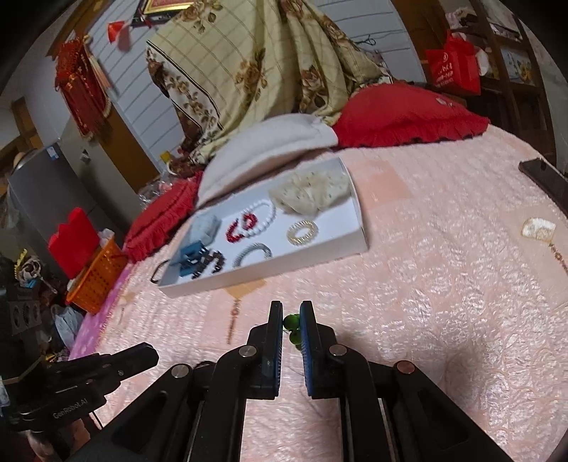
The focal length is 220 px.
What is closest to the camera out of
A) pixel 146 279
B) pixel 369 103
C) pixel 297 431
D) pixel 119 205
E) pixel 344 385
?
pixel 344 385

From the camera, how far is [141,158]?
1.185 meters

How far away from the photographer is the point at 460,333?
0.121 metres

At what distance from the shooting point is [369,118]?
393 millimetres

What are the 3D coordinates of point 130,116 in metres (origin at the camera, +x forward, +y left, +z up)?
(0.975, 1.043, 0.909)

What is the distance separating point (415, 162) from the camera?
11.57 inches

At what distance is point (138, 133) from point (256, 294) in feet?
4.976

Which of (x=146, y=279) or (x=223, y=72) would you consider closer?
(x=146, y=279)

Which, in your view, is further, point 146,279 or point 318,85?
point 318,85

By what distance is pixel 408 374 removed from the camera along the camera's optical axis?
0.061 metres

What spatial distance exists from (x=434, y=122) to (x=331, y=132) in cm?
22.7

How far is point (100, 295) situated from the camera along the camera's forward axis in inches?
21.32

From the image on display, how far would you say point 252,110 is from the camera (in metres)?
0.854

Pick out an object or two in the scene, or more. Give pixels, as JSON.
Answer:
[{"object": "white tray", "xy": [279, 246]}]

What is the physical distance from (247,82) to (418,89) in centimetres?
75.8

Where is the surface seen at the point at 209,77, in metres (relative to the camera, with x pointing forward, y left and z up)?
(0.780, 0.378, 0.869)

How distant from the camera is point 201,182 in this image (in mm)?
553

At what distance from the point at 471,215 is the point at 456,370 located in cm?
17.1
